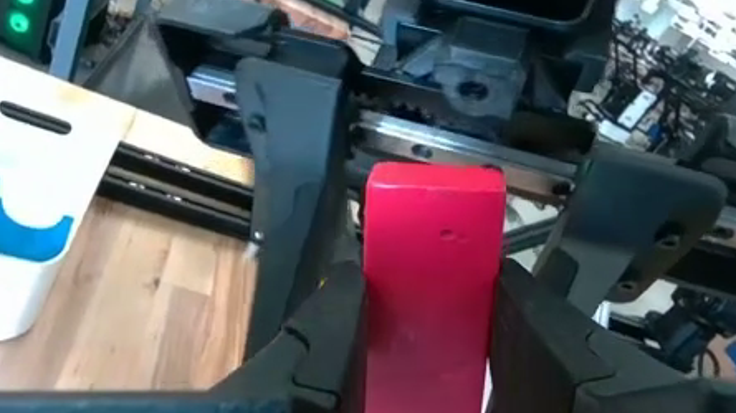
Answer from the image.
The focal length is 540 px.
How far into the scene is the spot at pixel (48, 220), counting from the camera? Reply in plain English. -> The depth of the spot at pixel (48, 220) is 451 millimetres.
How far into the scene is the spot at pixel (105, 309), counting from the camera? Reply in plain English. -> The depth of the spot at pixel (105, 309) is 421 millimetres.
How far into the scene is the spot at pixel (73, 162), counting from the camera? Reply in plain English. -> The depth of the spot at pixel (73, 162) is 484 millimetres.
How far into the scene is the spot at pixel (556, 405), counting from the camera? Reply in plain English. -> The depth of the spot at pixel (556, 405) is 67 millimetres.
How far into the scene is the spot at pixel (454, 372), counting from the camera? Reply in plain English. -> The depth of the spot at pixel (454, 372) is 101 millimetres.
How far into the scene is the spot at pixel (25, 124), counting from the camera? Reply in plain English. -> The depth of the spot at pixel (25, 124) is 464 millimetres.
